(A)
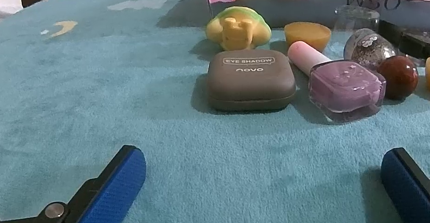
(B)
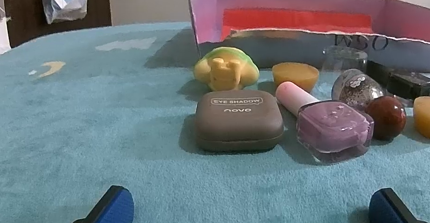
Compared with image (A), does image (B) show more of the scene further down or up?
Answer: up
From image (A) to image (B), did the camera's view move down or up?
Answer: up
